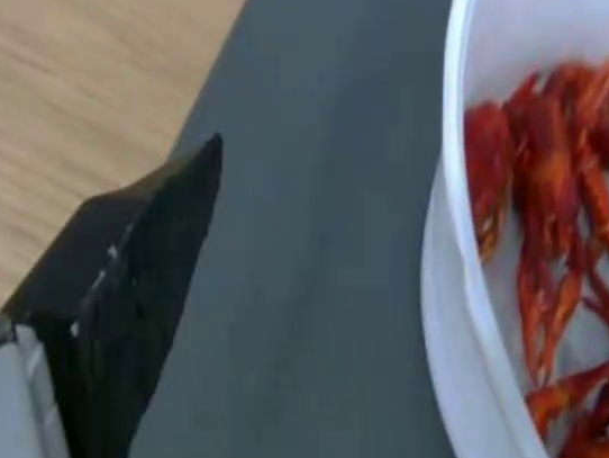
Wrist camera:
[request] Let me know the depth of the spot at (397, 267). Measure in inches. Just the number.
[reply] 8.8
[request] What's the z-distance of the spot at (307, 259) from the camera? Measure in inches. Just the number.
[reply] 8.7
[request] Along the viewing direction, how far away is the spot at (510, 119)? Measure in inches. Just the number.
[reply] 8.6
